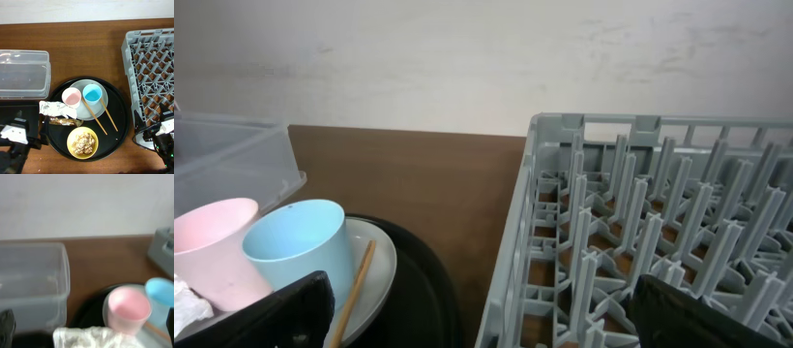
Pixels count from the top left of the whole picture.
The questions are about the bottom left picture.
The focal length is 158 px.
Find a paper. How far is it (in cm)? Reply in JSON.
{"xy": [87, 337], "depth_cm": 27.6}
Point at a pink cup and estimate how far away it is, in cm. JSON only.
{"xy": [127, 308], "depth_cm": 29.9}
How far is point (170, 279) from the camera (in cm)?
50.0
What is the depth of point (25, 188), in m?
0.52
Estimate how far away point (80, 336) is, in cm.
27.3
